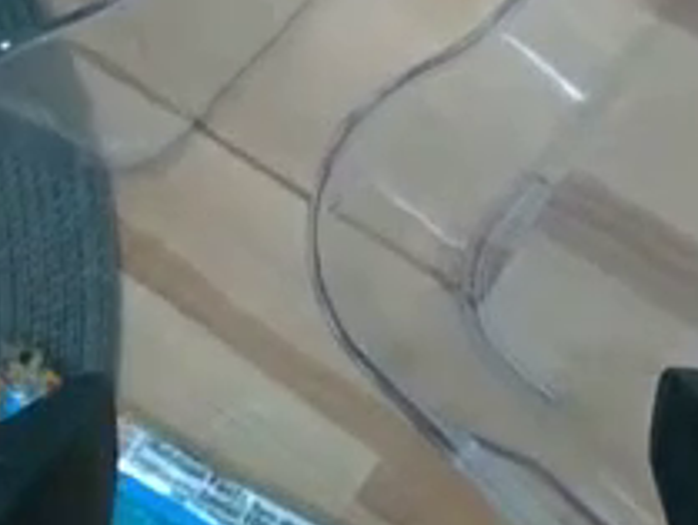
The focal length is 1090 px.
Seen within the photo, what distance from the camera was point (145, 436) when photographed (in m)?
0.282

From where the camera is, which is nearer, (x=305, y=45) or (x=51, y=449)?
(x=51, y=449)

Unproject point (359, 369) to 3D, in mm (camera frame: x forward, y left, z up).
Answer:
(284, -2, -28)

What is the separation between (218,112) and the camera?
302 mm

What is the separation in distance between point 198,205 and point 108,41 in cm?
5.6

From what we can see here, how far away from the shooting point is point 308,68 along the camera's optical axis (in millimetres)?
298

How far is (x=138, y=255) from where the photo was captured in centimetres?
30.1

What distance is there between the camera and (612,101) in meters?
0.278

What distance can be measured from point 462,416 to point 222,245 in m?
0.079

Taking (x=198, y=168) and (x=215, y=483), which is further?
(x=198, y=168)

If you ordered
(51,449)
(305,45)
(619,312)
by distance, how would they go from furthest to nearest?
(305,45) → (619,312) → (51,449)

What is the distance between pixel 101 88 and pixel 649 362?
167mm

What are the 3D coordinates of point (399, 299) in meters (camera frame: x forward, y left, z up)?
(0.284, -0.013, -0.009)

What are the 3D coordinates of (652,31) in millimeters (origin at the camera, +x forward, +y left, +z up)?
(279, -77, 59)

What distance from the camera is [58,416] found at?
0.093 meters

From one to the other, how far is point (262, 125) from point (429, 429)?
3.68 inches

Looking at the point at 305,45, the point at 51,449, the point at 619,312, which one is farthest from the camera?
the point at 305,45

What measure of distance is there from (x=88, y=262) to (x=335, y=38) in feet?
0.304

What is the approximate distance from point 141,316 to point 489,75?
0.114m

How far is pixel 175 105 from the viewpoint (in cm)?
30.4

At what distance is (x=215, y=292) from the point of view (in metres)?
0.295

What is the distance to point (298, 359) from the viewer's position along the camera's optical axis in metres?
0.287

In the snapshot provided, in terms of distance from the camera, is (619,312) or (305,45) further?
(305,45)
